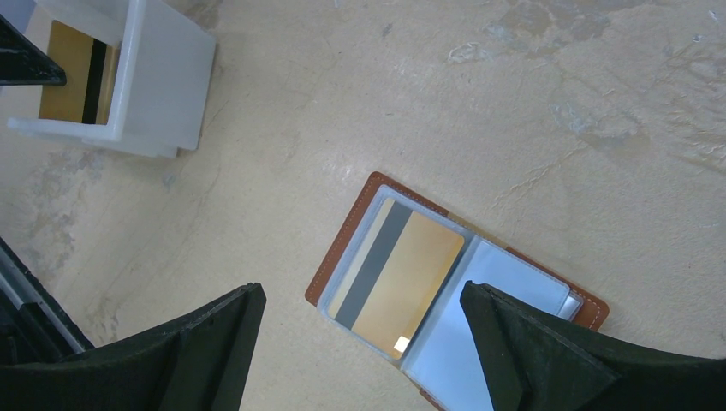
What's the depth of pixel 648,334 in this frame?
Estimated at 19.3 cm.
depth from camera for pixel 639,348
Looks like 7.3 cm.
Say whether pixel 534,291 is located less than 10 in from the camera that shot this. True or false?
True
